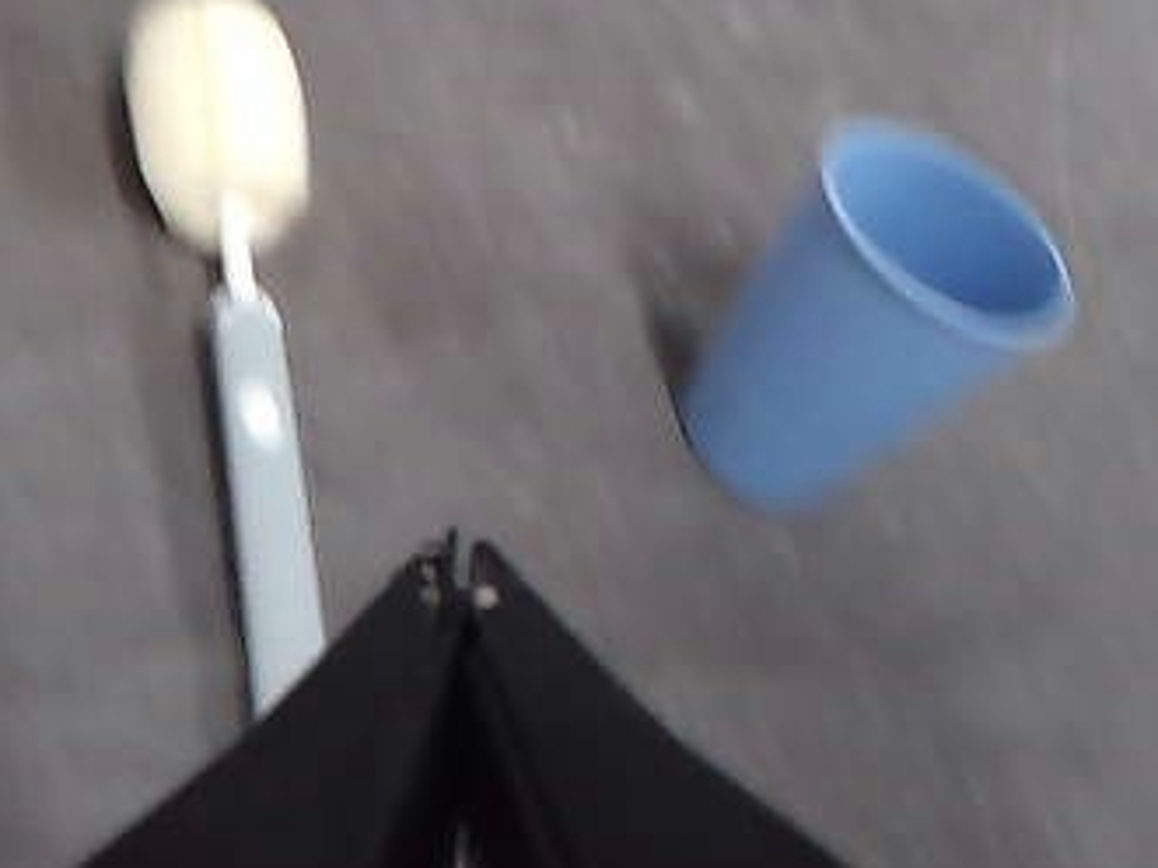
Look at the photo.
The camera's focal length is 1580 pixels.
**Question:** Jaw opening for the cup?
**Answer:** I'd put it at 68 mm.

**Question:** How far is the brush handle from where the picture was taken?
**Answer:** Looks like 399 mm.

**Question:** how long the cup in real life
**Answer:** It comes to about 124 mm.

